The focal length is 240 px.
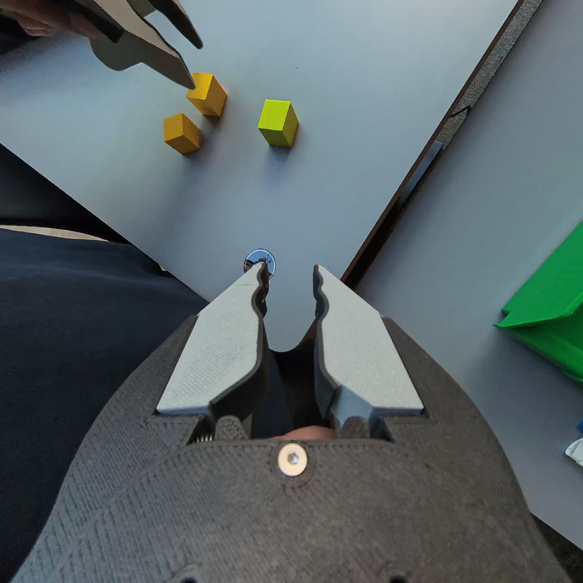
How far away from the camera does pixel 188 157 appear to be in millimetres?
277

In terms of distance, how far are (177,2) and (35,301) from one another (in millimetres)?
265

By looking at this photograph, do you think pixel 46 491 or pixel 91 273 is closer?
pixel 46 491

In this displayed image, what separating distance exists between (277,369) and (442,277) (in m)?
0.20

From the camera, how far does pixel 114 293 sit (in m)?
0.21

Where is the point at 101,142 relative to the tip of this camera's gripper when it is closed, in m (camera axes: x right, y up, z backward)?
(-0.248, 0.180, -0.167)

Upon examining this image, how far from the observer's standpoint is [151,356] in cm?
7.7

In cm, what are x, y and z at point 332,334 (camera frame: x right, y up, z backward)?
(1.5, -1.5, -8.7)

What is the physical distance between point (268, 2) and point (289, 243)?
0.25 meters

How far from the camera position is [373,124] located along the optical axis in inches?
8.47

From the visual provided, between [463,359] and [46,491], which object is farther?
[463,359]

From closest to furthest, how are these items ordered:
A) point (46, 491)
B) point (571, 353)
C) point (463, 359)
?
point (46, 491), point (571, 353), point (463, 359)

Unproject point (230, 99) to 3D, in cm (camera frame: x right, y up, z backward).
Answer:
(-6.5, 20.5, -26.1)

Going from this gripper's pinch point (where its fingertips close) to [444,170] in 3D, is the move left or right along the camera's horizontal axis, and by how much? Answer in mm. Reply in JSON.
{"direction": "right", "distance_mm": 158}

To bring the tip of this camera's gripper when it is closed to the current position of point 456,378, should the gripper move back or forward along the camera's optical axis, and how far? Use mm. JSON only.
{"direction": "forward", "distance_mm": 97}

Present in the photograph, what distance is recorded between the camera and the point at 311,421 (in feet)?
0.85

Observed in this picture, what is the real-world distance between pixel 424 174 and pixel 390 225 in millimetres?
62

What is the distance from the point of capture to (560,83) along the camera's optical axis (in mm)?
223

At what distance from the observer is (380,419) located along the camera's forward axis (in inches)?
2.44

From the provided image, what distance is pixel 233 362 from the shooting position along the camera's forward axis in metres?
0.07

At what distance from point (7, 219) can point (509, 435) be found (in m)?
0.81

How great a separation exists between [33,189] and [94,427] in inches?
26.21

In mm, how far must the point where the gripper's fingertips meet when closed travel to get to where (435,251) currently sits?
184

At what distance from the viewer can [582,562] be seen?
29.81 inches

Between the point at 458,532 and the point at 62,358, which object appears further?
the point at 62,358

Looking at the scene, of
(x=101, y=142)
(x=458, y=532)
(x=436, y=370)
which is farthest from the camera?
(x=101, y=142)

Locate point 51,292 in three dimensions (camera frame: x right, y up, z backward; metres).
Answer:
(-0.174, -0.001, -0.177)
